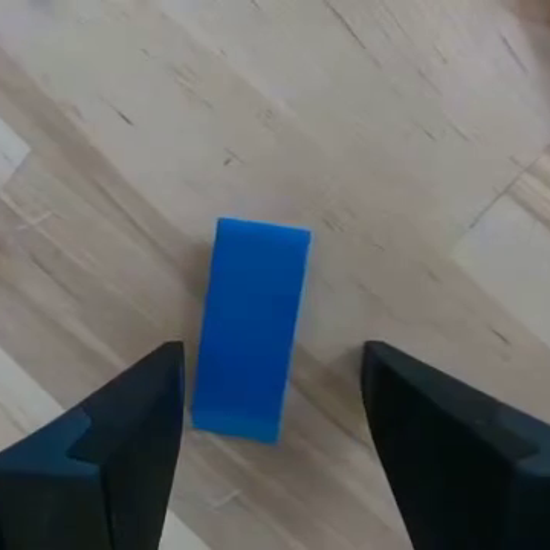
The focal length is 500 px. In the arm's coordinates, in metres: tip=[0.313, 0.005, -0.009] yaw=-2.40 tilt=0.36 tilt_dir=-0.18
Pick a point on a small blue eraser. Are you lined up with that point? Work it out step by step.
Small blue eraser: pixel (258, 265)
Spot straight below the gripper: (281, 359)
Gap right in the image ≈ -0.004 m
Gap up in the image ≈ 0.021 m
Image right, in the arm's axes = (cos(yaw), sin(yaw)) = (cos(-2.40), sin(-2.40)) = (-0.737, -0.675)
Image up, in the arm's axes = (-sin(yaw), cos(yaw)) = (0.675, -0.737)
Move = gap right · image right + gap up · image up = -0.004 · (-0.737, -0.675) + 0.021 · (0.675, -0.737) = (0.017, -0.013) m
Target = tip + move = (0.313, 0.005) + (0.017, -0.013) = (0.330, -0.008) m
Distance to move = √(0.017² + (-0.013)²) = 0.021 m
Lined up (within 0.02 m)? 0.021 ≥ 0.02, so no
